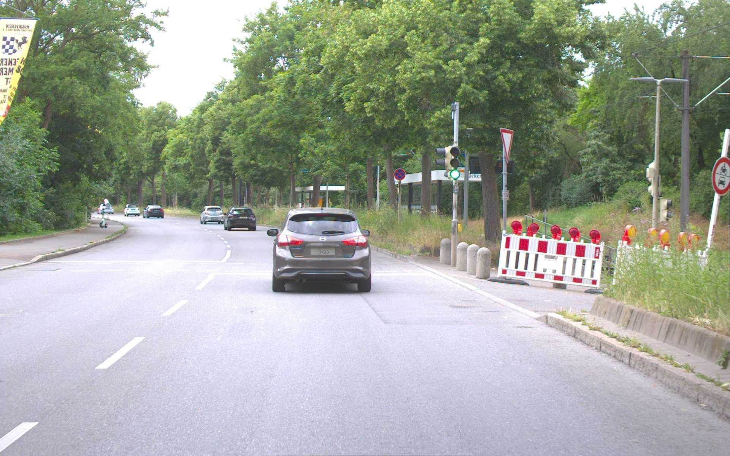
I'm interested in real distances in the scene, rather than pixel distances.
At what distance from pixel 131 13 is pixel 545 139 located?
33618 mm

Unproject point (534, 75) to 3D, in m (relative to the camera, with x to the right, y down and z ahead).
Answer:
(4.56, -3.91, 34.68)

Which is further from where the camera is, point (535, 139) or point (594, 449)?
point (535, 139)

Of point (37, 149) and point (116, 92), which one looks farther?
point (116, 92)

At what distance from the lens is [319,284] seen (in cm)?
2244

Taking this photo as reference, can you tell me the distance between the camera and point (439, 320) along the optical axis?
17.3 metres

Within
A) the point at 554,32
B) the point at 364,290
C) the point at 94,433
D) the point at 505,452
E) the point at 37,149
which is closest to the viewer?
the point at 505,452

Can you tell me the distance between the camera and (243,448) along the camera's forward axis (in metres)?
8.30

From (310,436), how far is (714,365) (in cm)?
431

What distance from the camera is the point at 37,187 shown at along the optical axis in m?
53.4

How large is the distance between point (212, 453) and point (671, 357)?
546cm

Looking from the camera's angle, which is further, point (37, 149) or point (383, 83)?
point (37, 149)

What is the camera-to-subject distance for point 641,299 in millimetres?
15129

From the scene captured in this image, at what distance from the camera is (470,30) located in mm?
34932

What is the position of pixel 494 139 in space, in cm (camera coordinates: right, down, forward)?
(355, -224, 3500)

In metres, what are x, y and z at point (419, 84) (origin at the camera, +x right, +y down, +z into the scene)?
(1.49, -3.63, 34.27)

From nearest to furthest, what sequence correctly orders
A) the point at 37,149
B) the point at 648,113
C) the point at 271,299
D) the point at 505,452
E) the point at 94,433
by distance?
the point at 505,452 < the point at 94,433 < the point at 271,299 < the point at 37,149 < the point at 648,113

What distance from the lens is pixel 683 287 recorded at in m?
13.4

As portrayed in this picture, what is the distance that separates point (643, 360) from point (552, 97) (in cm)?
2551

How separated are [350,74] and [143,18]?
23949 mm

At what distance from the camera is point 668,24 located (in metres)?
61.7

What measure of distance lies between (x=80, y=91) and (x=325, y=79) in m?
20.5

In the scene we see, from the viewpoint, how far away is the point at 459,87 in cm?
3474
